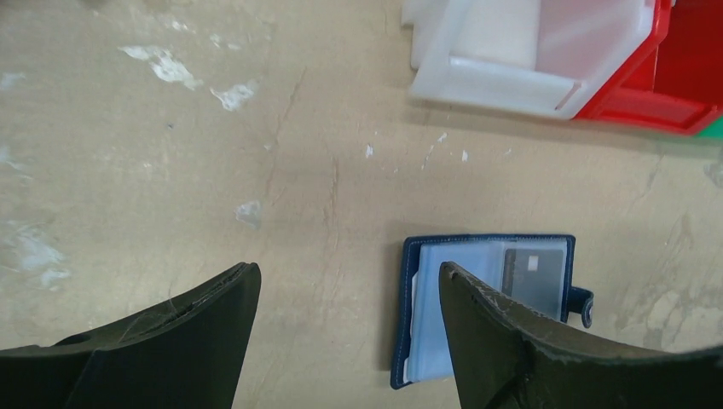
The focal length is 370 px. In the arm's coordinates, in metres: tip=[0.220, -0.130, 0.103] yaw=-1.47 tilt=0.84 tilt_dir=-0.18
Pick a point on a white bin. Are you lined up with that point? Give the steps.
White bin: at (520, 55)
Where the gripper would land if lowered straight down: (313, 242)
Error right in the picture ≈ 0.149 m
Error up in the picture ≈ 0.132 m
Picture right, in the arm's axes = (cos(yaw), sin(yaw)) = (cos(-1.47), sin(-1.47)) = (0.101, -0.995)
Picture up, in the arm's axes = (-sin(yaw), cos(yaw)) = (0.995, 0.101)
Move = error right * picture right + error up * picture up = 0.149 * (0.101, -0.995) + 0.132 * (0.995, 0.101) = (0.146, -0.135) m
Goal = tip + move = (0.220, -0.130) + (0.146, -0.135) = (0.366, -0.265) m
Length of the move = sqrt(0.146^2 + (-0.135)^2) = 0.199 m
Lined up (within 0.02 m)? 0.199 >= 0.02, so no
